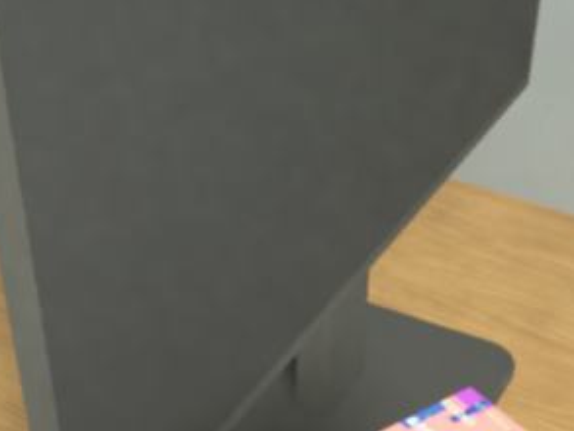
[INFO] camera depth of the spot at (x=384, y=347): 0.841 m
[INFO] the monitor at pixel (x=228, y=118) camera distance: 0.515 m
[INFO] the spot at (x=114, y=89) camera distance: 0.430 m
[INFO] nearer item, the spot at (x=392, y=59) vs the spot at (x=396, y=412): The spot at (x=392, y=59)
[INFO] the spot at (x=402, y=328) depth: 0.861 m
